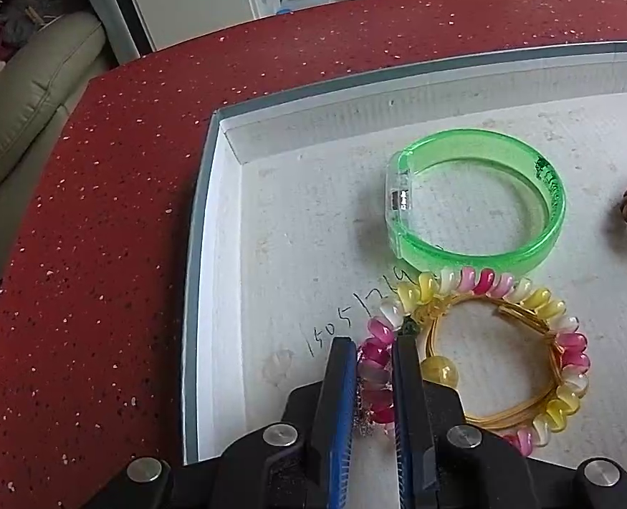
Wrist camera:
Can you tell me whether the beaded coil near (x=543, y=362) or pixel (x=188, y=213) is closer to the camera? the beaded coil near (x=543, y=362)
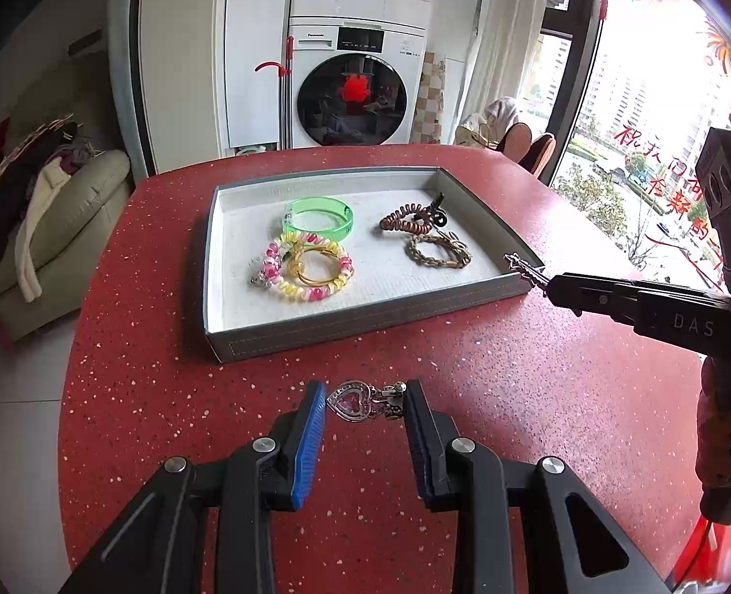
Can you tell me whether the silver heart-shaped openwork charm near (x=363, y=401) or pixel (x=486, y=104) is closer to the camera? the silver heart-shaped openwork charm near (x=363, y=401)
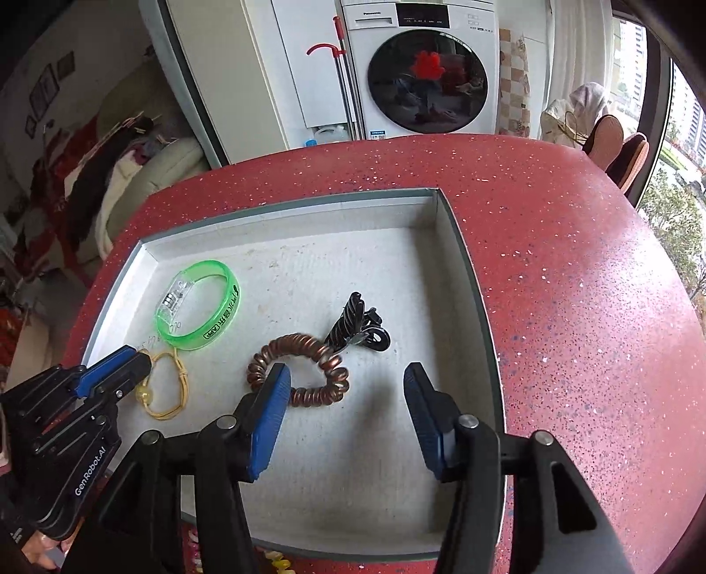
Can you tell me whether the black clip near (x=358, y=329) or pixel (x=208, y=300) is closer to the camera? the black clip near (x=358, y=329)
